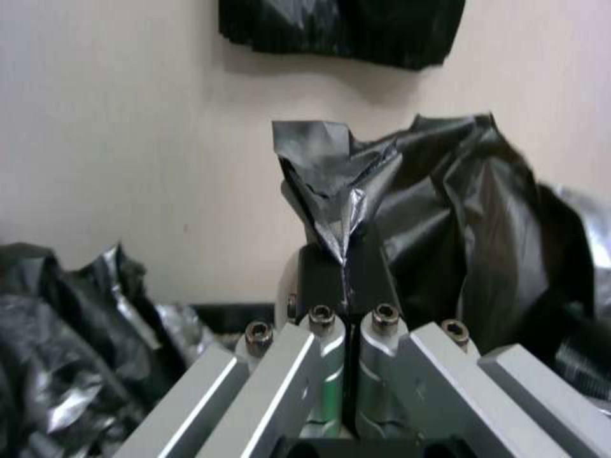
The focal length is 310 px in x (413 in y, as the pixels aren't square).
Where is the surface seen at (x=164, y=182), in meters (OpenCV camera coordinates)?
(-0.214, -0.053, 0.476)

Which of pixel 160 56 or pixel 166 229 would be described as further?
pixel 166 229

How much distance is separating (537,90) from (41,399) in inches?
29.03

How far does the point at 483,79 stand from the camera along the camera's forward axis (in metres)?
0.510

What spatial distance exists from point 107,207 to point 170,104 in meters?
0.158

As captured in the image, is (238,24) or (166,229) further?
(166,229)

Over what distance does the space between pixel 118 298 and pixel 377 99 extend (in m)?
0.426

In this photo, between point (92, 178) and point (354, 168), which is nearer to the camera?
point (354, 168)

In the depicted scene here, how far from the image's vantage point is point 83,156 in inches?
17.44

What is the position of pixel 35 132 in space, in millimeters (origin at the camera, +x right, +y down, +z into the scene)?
(-367, -98, 423)

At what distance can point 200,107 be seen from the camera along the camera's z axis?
1.472 ft

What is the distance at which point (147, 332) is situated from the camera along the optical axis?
406 mm

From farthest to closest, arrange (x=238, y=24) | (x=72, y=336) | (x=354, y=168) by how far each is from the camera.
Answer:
(x=238, y=24)
(x=72, y=336)
(x=354, y=168)

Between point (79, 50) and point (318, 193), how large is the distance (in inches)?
16.84

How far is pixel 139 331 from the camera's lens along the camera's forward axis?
390mm

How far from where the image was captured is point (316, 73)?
461 mm

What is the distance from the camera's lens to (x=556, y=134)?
0.567 metres

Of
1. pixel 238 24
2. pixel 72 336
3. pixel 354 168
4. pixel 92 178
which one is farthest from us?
pixel 92 178

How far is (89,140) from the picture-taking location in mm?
438

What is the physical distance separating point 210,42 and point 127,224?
24.7cm

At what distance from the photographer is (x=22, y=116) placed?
41.4cm

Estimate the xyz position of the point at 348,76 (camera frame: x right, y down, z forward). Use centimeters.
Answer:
(6.6, -17.3, 47.1)

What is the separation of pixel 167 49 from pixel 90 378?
0.314m
